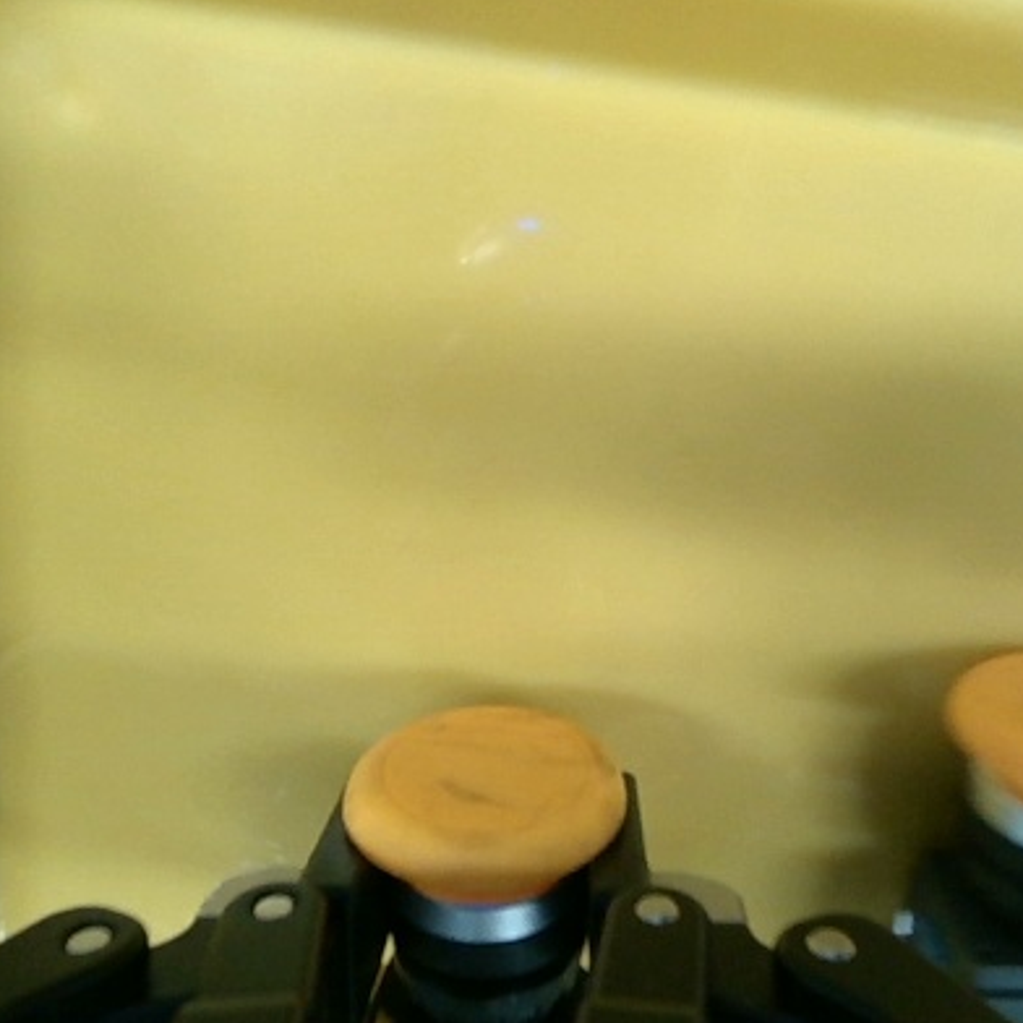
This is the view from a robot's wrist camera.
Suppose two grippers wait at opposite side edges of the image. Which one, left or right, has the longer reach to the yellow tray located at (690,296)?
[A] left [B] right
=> [A]
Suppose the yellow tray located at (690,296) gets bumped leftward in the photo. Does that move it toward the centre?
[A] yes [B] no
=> [A]
